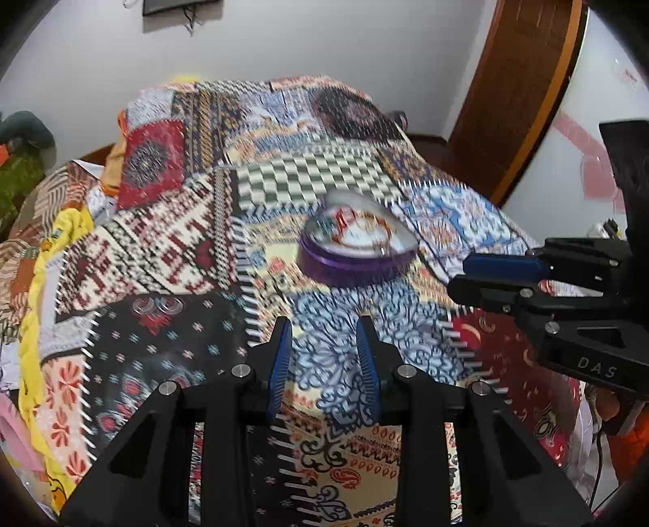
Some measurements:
Can you tell how far the surface at (406, 390) is from the camera?
Options: 12 mm | 22 mm | 71 mm | 40 mm
Answer: 71 mm
Is the surface at (205, 363) in front of the surface at (308, 240), as seen from the camera?
Options: Yes | No
Answer: Yes
Depth to the surface at (312, 64), please.
Options: 283 mm | 1108 mm | 2195 mm | 560 mm
Answer: 1108 mm
What is the depth value of the surface at (265, 458)?
Options: 59 mm | 112 mm
Answer: 112 mm
Which lies at the greater depth: the surface at (351, 342) or the surface at (193, 140)?
Options: the surface at (351, 342) | the surface at (193, 140)
Answer: the surface at (193, 140)
